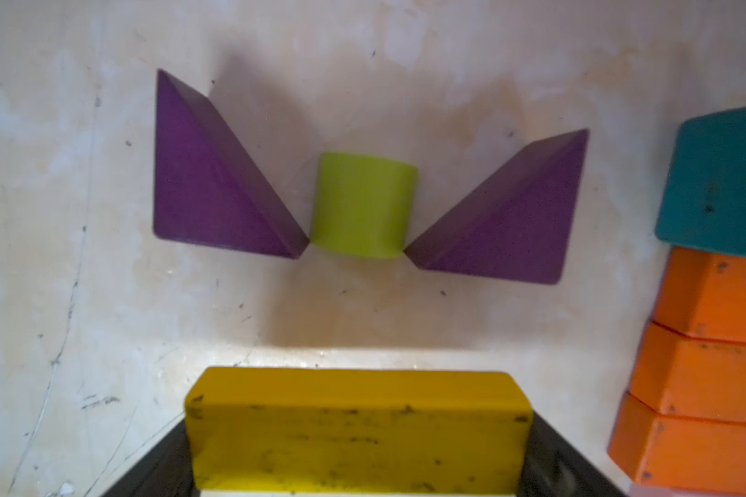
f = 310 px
I'm trying to figure out which is closer to the gripper's fingertips, the purple block at (221, 207) or the yellow block at (285, 428). Which is it?
=> yellow block
Toward the purple block at (221, 207): must the lime-green block at (364, 196) shift left or right in the frame?
=> left
with the lime-green block at (364, 196) as reference, is the yellow block at (285, 428) up or down in the image
=> down
Would the gripper's fingertips pass the lime-green block at (364, 196) on a forward move of 2 cm? True or false?
=> False.
